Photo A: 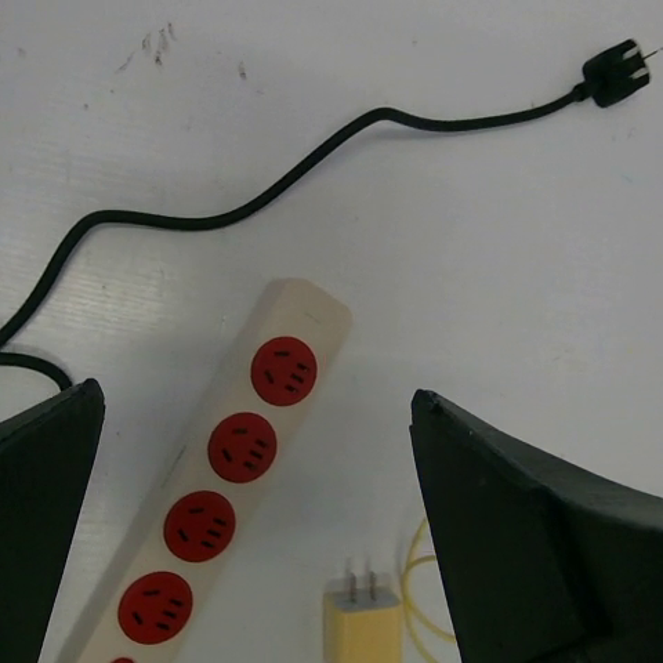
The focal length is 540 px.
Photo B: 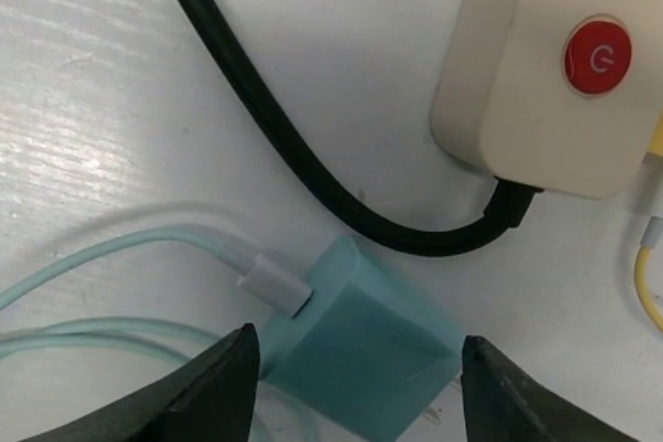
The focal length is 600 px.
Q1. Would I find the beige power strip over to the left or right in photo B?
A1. right

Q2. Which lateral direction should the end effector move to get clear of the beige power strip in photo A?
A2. right

